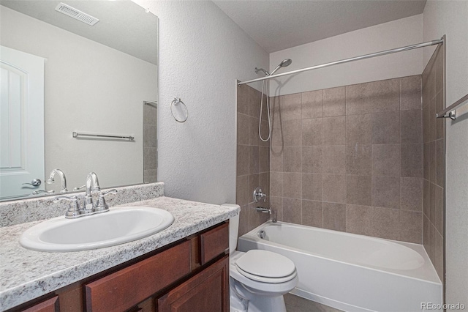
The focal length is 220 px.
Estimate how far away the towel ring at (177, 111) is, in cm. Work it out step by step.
Endpoints: (176, 96), (181, 123)
True size ~ 18.6 cm
Size in pixels = sqrt((181 - 176)**2 + (123 - 96)**2) = 27 px
Depth = focal length * true size / size in pixels = 220 * 18.6 / 27 = 151.6 cm
